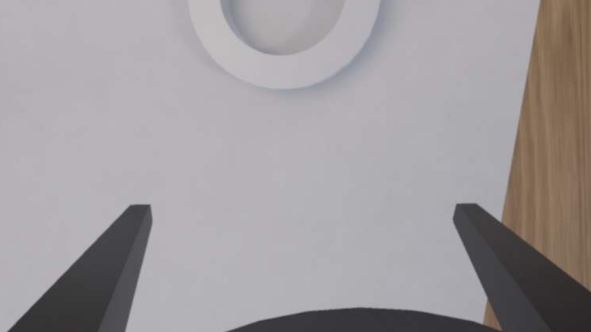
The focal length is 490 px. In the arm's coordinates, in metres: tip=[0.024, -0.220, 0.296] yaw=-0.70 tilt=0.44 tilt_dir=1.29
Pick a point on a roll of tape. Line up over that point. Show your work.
Roll of tape: pixel (277, 68)
Spot straight below the gripper: (336, 133)
Offset right in the picture ≈ -0.035 m
Offset up in the picture ≈ 0.041 m
Picture right, in the arm's axes = (cos(yaw), sin(yaw)) = (cos(-0.70), sin(-0.70)) = (0.765, -0.644)
Picture up, in the arm's axes = (-sin(yaw), cos(yaw)) = (0.644, 0.765)
Move = offset right · picture right + offset up · picture up = -0.035 · (0.765, -0.644) + 0.041 · (0.644, 0.765) = (0.000, 0.054) m
Goal = tip + move = (0.024, -0.220) + (0.000, 0.054) = (0.024, -0.166) m
Length of the move = √(0.000² + 0.054²) = 0.054 m
Already lined up (within 0.02 m)? 0.054 ≥ 0.02, so no
